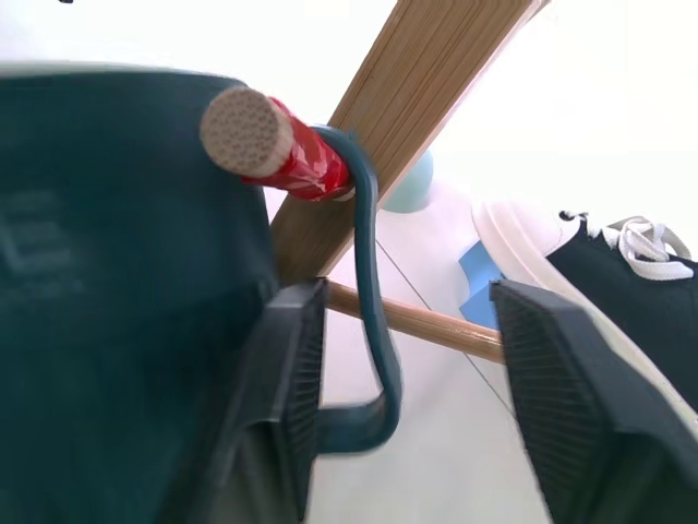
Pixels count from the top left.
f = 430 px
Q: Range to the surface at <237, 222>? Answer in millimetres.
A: approx. 92 millimetres
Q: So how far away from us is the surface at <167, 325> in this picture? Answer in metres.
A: approx. 0.080 metres
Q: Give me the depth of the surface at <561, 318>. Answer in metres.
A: approx. 0.073 metres
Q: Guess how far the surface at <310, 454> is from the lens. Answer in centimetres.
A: approx. 8.1 centimetres
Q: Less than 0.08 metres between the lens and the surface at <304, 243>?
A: no
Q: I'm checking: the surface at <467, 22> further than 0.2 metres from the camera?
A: no
